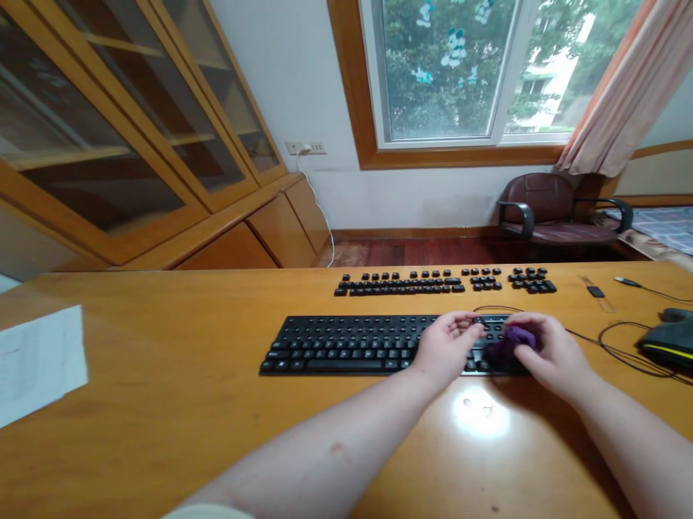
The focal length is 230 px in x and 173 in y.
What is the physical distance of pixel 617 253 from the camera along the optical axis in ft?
3.22

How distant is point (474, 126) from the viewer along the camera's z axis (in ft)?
16.85

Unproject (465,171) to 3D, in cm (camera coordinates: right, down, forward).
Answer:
(82.0, -81.5, 141.4)

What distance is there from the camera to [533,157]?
3.992 feet

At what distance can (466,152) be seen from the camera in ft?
4.27

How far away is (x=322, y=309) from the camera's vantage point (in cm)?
47.8

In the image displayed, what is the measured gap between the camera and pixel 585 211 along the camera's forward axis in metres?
1.13

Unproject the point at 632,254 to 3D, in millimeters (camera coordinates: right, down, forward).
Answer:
(1501, -35, 868)

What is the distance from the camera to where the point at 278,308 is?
1.640 ft

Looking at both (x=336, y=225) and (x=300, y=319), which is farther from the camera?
(x=336, y=225)

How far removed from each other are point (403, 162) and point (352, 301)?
56.42 inches

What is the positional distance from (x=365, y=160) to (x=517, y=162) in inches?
39.81

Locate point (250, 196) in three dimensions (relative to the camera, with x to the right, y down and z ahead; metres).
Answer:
(-0.447, -0.410, 1.252)

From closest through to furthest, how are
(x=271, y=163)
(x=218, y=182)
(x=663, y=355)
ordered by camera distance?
1. (x=663, y=355)
2. (x=271, y=163)
3. (x=218, y=182)

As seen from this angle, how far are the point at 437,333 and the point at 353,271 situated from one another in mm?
316

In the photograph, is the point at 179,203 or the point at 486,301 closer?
the point at 486,301

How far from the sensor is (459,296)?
436 millimetres

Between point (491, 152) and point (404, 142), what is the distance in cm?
56.2

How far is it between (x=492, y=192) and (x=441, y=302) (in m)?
1.54

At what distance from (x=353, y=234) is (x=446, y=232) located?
31.84 inches

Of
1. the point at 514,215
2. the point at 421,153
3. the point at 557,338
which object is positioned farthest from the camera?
the point at 421,153

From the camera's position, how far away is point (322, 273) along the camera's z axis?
58.0 cm
